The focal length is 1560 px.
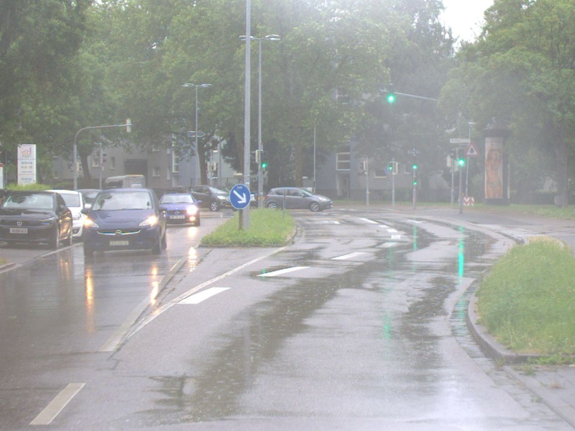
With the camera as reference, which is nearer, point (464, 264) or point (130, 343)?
point (130, 343)

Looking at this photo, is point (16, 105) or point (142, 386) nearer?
point (142, 386)

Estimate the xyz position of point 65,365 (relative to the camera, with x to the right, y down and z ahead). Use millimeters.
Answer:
(-1874, 1257, 13208)

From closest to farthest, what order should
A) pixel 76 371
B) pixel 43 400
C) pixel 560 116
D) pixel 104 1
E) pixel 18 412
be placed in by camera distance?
pixel 18 412, pixel 43 400, pixel 76 371, pixel 104 1, pixel 560 116

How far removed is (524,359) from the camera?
1311 cm

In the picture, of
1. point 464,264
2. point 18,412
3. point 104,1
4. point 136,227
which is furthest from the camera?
point 464,264

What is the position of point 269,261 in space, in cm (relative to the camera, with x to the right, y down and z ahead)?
(-35, 88, 3001)

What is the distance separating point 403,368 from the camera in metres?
13.1

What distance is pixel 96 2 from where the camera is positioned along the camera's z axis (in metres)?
59.1

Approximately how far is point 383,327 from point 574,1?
5801cm

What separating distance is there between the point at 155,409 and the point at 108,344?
413cm

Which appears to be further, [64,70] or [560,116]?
[560,116]

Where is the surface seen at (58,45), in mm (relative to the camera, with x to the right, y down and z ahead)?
(-8977, -6589, 61277)

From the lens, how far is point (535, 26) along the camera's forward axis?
72.0m

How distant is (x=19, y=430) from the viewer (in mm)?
9705

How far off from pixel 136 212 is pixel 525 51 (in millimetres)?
39828

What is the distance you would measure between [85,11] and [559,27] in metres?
25.1

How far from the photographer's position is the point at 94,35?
2328 inches

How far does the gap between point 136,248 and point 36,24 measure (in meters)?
24.8

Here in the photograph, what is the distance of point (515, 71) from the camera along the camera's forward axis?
71408mm

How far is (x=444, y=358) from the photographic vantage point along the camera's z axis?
13844 millimetres

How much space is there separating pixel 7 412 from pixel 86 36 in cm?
5069

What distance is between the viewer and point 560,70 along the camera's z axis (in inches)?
2773
